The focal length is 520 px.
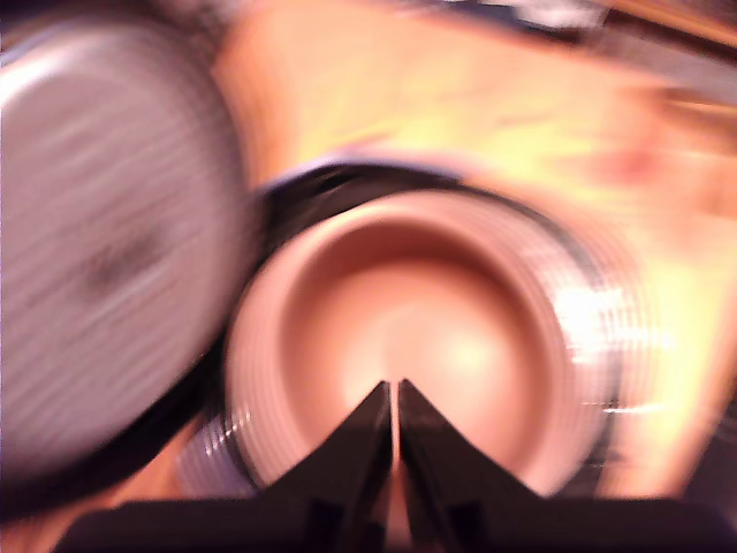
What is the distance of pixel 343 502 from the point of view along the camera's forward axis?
7.8 centimetres

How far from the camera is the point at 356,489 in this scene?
8.4cm

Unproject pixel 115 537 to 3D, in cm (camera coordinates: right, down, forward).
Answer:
(-2.7, 2.8, 5.5)

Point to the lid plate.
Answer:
(104, 242)

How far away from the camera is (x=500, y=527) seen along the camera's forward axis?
0.177 feet

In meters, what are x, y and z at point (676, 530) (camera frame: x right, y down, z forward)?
(0.030, 0.026, 0.052)

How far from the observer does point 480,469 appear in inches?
3.44

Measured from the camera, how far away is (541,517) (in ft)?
0.180

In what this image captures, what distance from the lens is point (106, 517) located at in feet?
0.192

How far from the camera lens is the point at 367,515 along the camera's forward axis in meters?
0.093

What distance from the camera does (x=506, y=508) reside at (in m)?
0.058

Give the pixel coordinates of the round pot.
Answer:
[404, 334]
